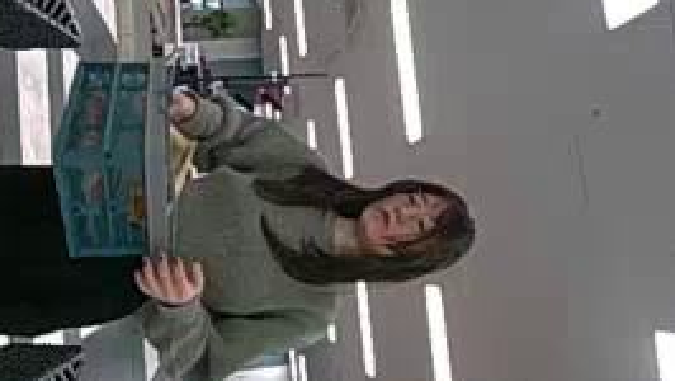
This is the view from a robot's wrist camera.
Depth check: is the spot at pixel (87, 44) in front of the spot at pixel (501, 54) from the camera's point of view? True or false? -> false
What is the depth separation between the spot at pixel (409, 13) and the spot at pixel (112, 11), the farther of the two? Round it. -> Estimated 170 centimeters.
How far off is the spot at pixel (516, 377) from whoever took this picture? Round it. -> It's about 330 centimeters away.
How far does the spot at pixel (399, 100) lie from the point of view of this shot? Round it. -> 494 centimeters or so.
